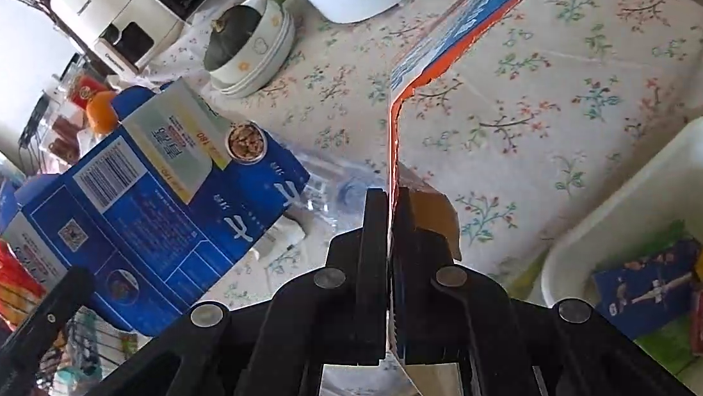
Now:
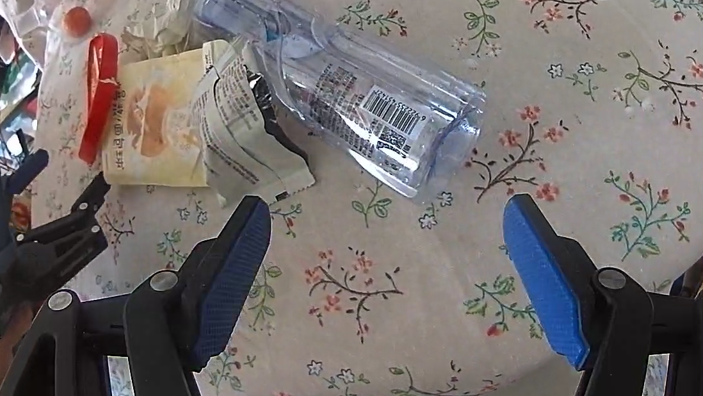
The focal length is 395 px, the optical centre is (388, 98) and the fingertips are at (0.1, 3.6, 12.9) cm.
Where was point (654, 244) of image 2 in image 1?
[489, 233]
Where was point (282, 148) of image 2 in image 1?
[284, 218]
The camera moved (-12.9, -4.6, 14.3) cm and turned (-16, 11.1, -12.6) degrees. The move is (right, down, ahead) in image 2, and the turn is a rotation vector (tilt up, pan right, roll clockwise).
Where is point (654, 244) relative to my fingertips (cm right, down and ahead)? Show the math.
Same point in image 1: (489, 233)
Lens distortion: too large to triangulate
Depth: about 15.6 cm
Right of the camera: about 13.4 cm
Down from the camera: about 7.3 cm
Offset = (right, down, depth) - fingertips = (13.4, 7.3, 15.6) - (0.1, 3.6, 12.9) = (13.3, 3.7, 2.7) cm
Between the fingers? no
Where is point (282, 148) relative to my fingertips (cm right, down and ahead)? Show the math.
Same point in image 1: (284, 218)
Lens distortion: too large to triangulate
Depth: about 21.7 cm
Right of the camera: about -6.0 cm
Down from the camera: about 2.8 cm
Offset = (right, down, depth) - fingertips = (-6.0, 2.8, 21.7) - (0.1, 3.6, 12.9) = (-6.1, -0.8, 8.8) cm
Between the fingers? no
